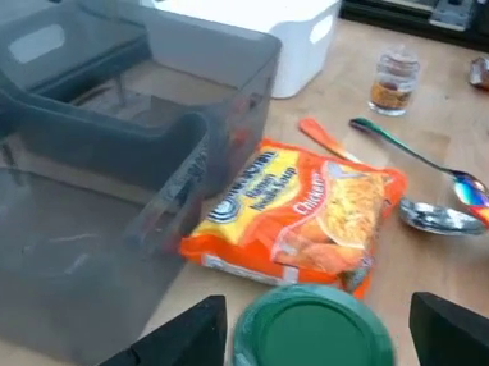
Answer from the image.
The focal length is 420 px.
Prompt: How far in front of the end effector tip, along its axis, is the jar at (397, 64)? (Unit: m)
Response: Around 0.338 m forward.

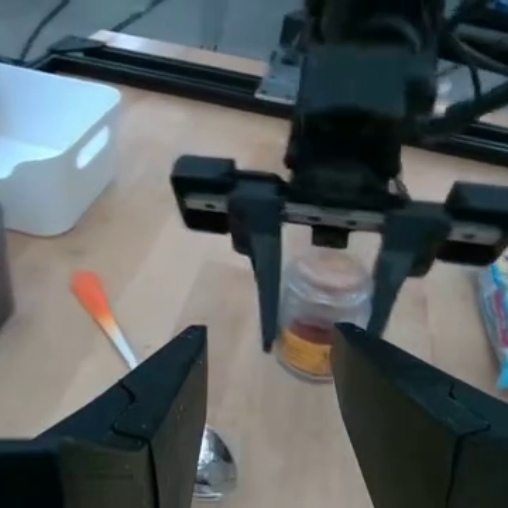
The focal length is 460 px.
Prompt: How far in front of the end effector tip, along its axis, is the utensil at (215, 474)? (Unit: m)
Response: Around 0.098 m forward.

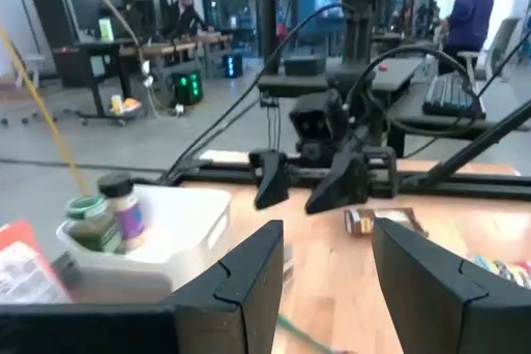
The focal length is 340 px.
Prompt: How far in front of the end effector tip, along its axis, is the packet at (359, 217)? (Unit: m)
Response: Around 0.372 m forward.

